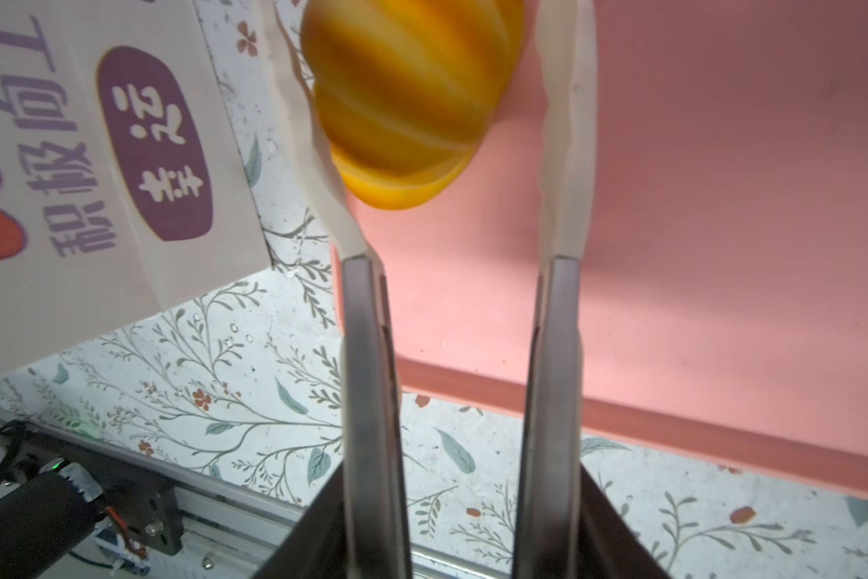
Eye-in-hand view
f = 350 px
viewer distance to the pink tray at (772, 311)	12.8 cm.
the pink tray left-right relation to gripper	Right.
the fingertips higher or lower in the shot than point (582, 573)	Higher.
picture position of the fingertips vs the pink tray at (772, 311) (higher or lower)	Lower.
